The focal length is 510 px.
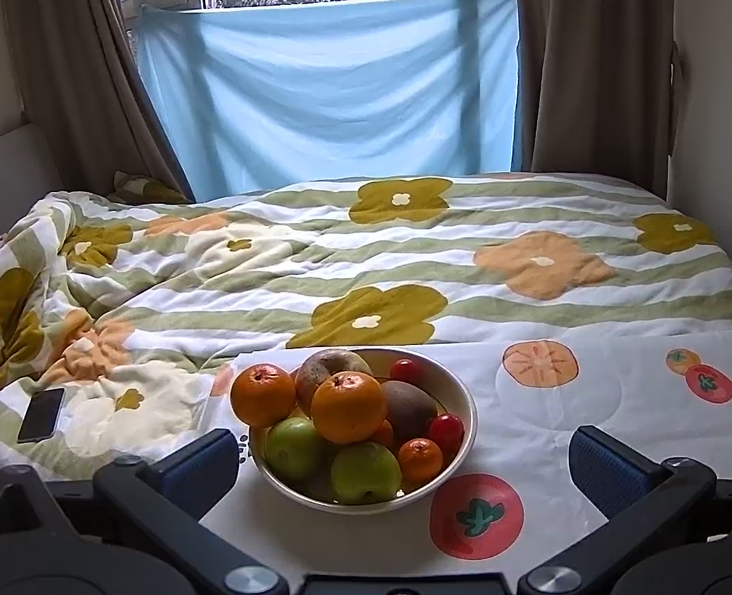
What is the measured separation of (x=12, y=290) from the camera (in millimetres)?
880

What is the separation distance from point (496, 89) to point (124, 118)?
1286mm

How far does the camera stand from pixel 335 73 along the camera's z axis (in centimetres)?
160.0

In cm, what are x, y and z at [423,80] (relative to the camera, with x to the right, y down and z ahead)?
(18.2, -72.6, 160.9)

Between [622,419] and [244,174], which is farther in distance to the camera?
[244,174]

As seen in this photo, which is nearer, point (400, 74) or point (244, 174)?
point (400, 74)

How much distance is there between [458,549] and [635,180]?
1.576 meters

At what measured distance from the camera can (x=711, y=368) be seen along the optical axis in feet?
1.561

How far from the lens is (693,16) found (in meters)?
1.125

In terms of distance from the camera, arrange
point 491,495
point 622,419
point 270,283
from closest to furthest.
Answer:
point 491,495 < point 622,419 < point 270,283

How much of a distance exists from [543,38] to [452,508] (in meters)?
1.493

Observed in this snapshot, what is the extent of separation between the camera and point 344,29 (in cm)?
152.4

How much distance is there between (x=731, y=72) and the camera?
1.021 m

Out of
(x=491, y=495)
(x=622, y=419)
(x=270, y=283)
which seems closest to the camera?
(x=491, y=495)

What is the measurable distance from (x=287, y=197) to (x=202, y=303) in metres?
0.492

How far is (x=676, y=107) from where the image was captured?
4.405 ft

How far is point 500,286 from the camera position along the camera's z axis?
97.9 centimetres

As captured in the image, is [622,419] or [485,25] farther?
[485,25]

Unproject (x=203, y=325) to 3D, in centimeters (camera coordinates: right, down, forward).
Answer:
(-32.6, 5.4, 99.5)

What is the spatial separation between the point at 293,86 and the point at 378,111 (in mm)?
302

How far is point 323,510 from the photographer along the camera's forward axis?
0.362 metres

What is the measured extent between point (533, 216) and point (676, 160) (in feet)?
2.199

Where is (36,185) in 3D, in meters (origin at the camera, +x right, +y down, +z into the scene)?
(-1.086, -0.372, 1.407)
